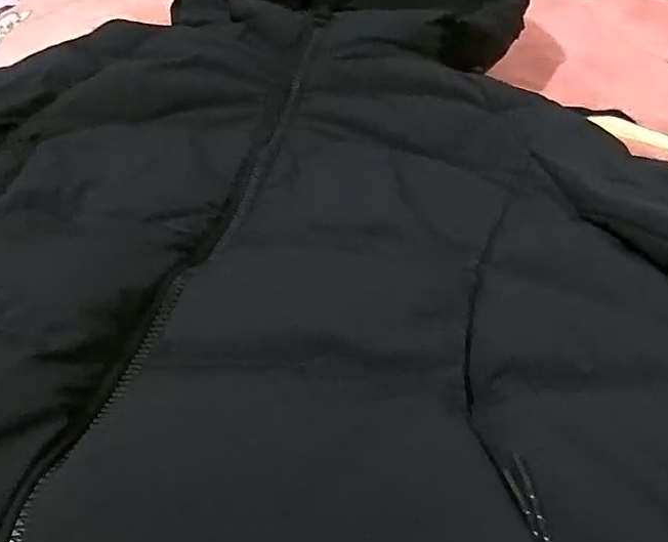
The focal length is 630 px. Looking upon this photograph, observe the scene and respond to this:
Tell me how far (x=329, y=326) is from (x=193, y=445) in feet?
0.235

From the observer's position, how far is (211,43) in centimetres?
44.5

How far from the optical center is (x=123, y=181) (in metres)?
0.352

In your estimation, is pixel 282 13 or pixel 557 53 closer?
pixel 282 13

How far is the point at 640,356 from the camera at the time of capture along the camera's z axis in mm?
226

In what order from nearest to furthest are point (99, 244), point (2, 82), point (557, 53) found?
point (99, 244) < point (2, 82) < point (557, 53)

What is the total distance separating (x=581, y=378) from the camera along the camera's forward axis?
21.2cm

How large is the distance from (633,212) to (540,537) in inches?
8.70

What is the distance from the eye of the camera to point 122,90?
0.415 m

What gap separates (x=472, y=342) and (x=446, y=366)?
20mm

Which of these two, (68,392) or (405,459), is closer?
(405,459)

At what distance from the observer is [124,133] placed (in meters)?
0.393

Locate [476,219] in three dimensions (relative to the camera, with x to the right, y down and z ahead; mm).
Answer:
(71, -27, 317)

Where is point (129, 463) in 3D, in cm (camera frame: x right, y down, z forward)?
(-6.1, 5.2, 17.1)

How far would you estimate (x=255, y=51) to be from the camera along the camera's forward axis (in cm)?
44.6

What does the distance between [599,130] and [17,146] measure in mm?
391

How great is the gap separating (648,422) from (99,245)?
243 mm

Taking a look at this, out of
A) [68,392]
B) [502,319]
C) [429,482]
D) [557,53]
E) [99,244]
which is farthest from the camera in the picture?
[557,53]

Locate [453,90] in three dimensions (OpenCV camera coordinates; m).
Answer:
(0.077, -0.127, 0.422)

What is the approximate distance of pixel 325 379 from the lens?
200mm

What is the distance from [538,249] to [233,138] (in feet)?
0.681

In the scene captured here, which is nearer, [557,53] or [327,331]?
[327,331]

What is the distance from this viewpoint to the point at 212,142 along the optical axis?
1.294 feet
